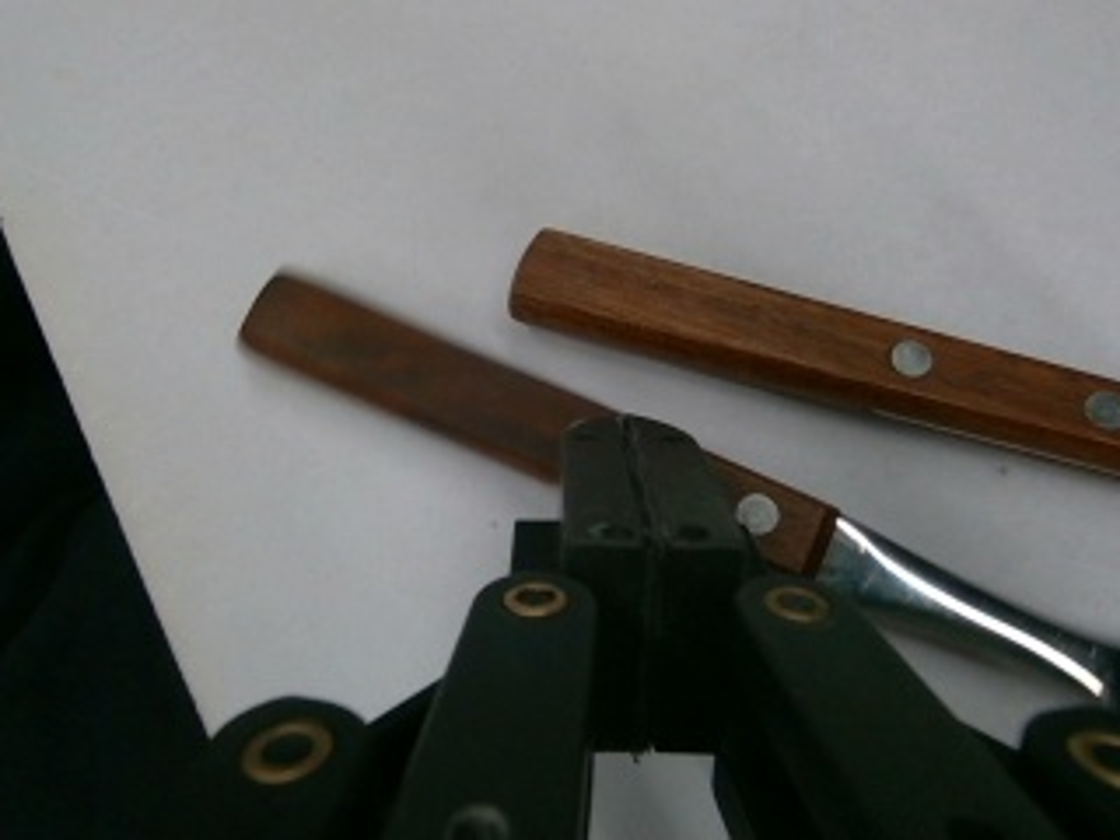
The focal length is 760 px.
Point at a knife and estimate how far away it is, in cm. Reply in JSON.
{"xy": [806, 348], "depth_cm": 11.1}
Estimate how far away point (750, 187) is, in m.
0.134
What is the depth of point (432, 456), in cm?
12.2
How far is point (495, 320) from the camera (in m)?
0.129
